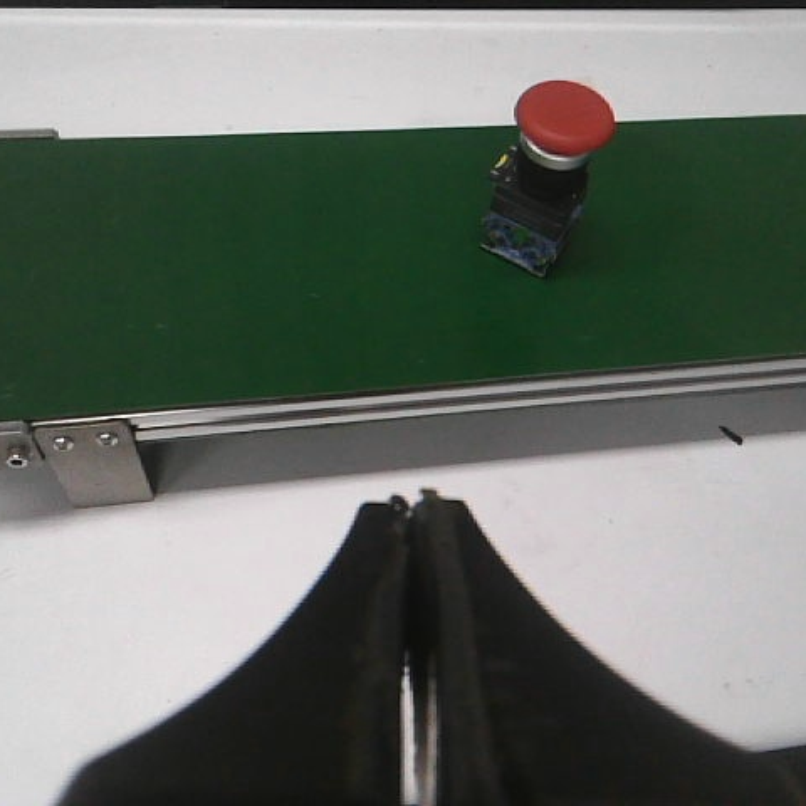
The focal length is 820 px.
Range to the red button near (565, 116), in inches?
Around 12.1 inches.
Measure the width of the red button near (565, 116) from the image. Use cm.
Just about 3.6 centimetres.
